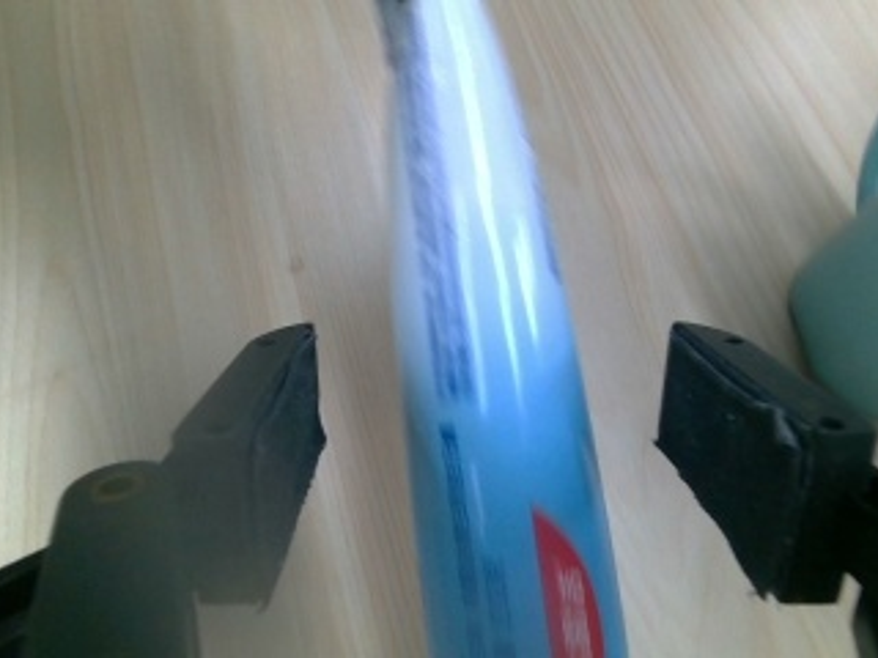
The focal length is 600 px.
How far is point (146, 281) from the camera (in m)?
0.201
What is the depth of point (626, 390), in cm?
19.9
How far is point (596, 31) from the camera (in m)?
0.256
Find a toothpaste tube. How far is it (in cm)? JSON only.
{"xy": [522, 599], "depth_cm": 9.7}
